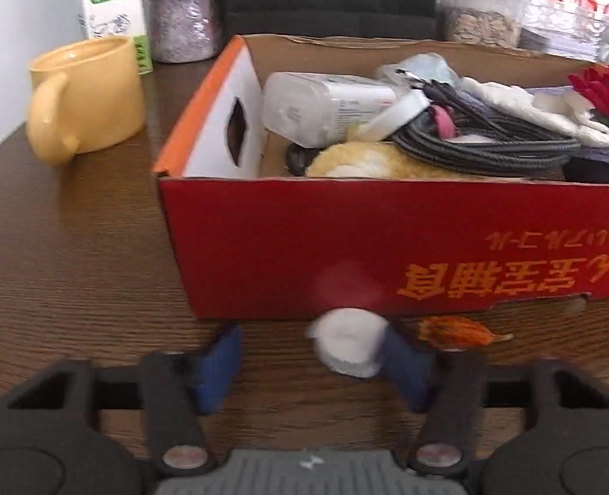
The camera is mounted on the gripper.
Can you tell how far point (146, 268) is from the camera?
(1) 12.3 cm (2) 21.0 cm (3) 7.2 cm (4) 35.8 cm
(2)
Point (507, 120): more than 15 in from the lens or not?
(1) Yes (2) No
(2)
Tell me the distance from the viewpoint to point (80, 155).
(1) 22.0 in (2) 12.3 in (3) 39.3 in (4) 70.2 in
(2)
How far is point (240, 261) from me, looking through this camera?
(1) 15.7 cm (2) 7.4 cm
(1)
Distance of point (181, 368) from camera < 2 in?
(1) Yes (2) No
(2)
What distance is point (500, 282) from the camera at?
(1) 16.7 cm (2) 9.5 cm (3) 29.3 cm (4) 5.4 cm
(1)
